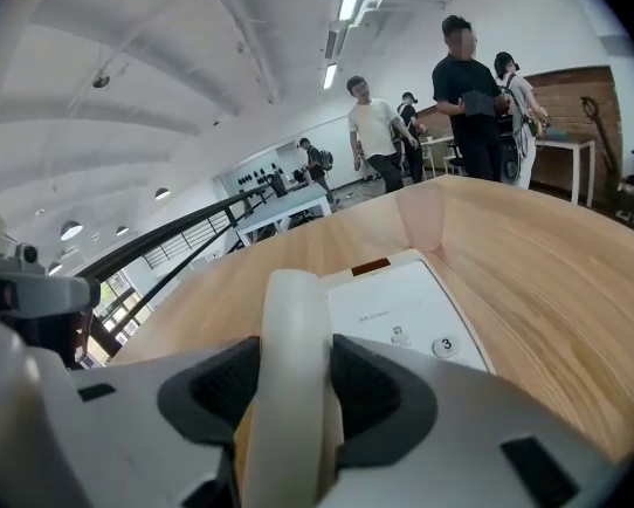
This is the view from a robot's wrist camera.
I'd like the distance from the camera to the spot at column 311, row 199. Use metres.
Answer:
Roughly 1.261 metres from the viewpoint.
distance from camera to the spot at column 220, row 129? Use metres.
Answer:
Roughly 4.425 metres.
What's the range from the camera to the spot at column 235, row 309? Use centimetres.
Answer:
It's roughly 32.3 centimetres from the lens.
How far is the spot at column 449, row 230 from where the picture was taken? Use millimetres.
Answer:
I'd estimate 296 millimetres.
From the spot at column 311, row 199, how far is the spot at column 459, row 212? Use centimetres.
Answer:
Looks like 103.7 centimetres.
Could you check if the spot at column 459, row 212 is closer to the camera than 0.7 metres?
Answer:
yes
